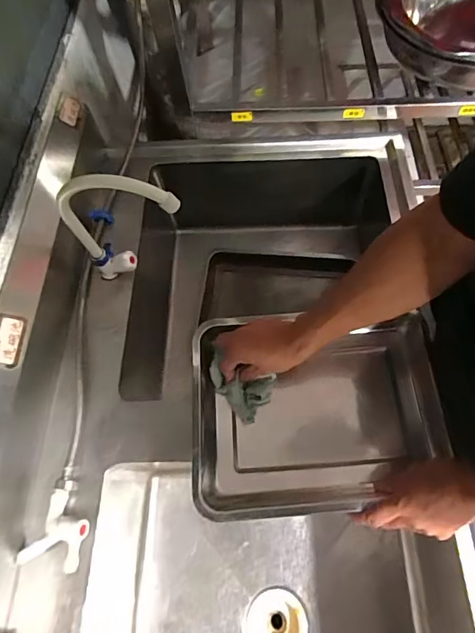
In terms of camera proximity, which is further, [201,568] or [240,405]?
[201,568]

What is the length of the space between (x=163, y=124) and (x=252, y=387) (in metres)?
0.993

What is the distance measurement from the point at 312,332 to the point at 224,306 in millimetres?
539

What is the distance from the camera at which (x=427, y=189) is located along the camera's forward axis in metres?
1.117

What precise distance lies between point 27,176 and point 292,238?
65.5 cm

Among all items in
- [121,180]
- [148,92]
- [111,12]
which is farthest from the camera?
[148,92]

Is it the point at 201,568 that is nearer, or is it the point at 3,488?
the point at 3,488

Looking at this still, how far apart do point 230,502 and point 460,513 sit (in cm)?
28.2

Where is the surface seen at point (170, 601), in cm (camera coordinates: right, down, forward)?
(-12.0, 50.2, 92.0)

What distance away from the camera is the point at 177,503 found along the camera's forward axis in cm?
96.6

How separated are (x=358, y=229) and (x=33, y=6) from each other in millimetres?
885

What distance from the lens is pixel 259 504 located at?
625mm

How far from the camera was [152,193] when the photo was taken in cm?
57.3

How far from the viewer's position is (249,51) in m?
1.122

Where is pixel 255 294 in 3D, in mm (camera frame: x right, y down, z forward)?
(46, -68, 1072)

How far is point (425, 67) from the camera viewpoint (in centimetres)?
89.5

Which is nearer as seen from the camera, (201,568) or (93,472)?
(93,472)

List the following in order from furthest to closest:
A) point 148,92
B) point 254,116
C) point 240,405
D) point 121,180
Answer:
point 148,92, point 254,116, point 240,405, point 121,180

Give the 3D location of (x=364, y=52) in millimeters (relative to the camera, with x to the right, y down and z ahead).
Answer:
(406, -848, 1235)

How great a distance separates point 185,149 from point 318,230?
16.78 inches

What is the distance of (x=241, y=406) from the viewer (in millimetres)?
664

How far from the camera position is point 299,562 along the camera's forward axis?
0.927 metres

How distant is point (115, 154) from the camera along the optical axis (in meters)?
0.932
